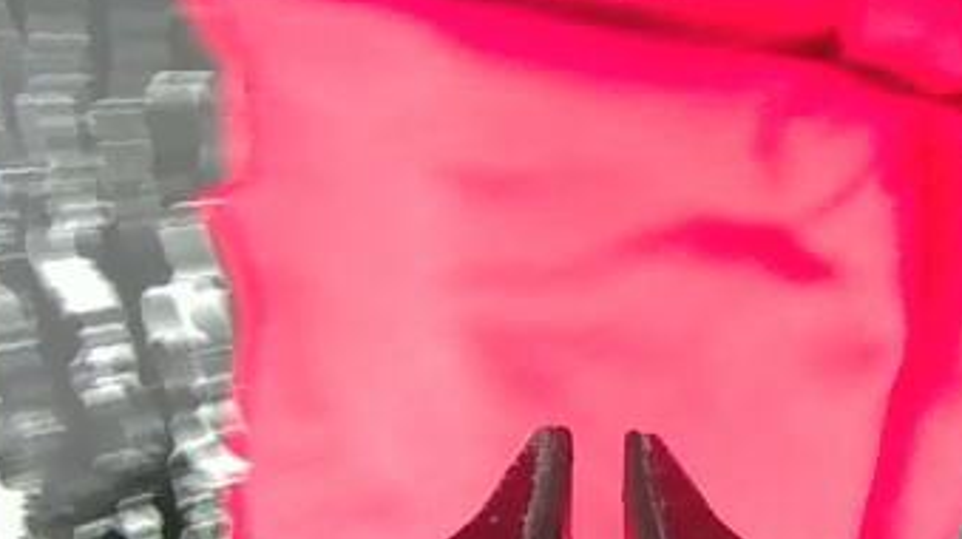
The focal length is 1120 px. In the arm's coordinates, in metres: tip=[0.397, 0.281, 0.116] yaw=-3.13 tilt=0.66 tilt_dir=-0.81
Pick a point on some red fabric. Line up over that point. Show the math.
Red fabric: pixel (761, 214)
Where the gripper would land: (806, 251)
Gap right in the image ≈ -0.010 m
Gap up in the image ≈ 0.007 m
Image right, in the arm's axes = (cos(yaw), sin(yaw)) = (cos(-3.13), sin(-3.13)) = (-1.000, -0.012)
Image up, in the arm's axes = (-sin(yaw), cos(yaw)) = (0.012, -1.000)
Move = gap right · image right + gap up · image up = -0.010 · (-1.000, -0.012) + 0.007 · (0.012, -1.000) = (0.010, -0.007) m
Target = tip + move = (0.397, 0.281) + (0.010, -0.007) = (0.407, 0.274) m
Distance to move = √(0.010² + (-0.007)²) = 0.012 m
Lined up before the move (within 0.02 m)? 0.012 < 0.02, so yes
